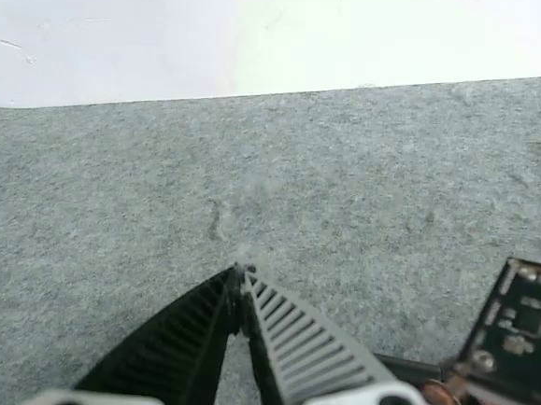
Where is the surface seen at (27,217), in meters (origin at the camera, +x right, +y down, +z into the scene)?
(-0.198, 0.013, 0.341)

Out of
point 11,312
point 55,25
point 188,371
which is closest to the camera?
point 188,371

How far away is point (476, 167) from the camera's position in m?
0.32

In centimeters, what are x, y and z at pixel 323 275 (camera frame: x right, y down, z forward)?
(3.3, 4.5, 25.8)

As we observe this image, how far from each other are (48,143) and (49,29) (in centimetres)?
12.1

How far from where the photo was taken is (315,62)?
1.430ft

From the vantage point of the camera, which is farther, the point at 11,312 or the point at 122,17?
the point at 122,17

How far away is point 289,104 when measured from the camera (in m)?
0.44

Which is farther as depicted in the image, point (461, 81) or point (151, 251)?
point (461, 81)

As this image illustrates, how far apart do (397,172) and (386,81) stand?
0.15m

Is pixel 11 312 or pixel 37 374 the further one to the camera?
pixel 11 312

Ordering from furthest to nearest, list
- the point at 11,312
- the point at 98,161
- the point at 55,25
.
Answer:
the point at 55,25
the point at 98,161
the point at 11,312

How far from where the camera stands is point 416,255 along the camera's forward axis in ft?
0.86

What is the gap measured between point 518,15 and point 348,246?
0.29 metres

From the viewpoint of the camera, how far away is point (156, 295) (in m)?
0.26

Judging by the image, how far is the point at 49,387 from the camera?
0.725ft

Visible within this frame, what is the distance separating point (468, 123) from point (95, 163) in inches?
13.27

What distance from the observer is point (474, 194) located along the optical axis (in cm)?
30.1

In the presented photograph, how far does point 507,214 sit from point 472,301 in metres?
0.08

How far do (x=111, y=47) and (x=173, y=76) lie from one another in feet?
0.23

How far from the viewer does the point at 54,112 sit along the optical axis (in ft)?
1.60

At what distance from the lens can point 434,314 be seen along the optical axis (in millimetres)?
230

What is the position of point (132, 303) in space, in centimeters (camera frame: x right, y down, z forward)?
(-8.6, 6.3, 25.8)
